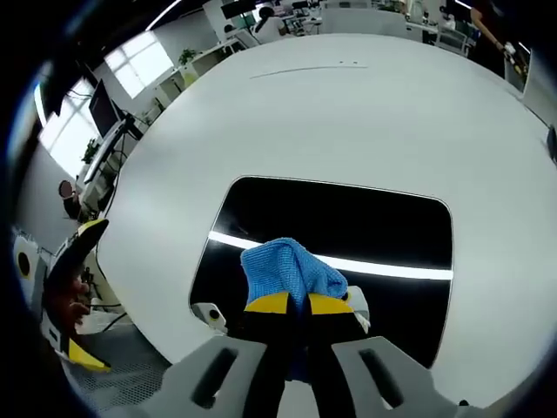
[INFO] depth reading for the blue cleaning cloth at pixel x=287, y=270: 11.5 cm
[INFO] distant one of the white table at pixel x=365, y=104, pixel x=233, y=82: pixel x=233, y=82
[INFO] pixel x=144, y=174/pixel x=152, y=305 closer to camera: pixel x=152, y=305
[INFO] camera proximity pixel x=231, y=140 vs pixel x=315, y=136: pixel x=315, y=136
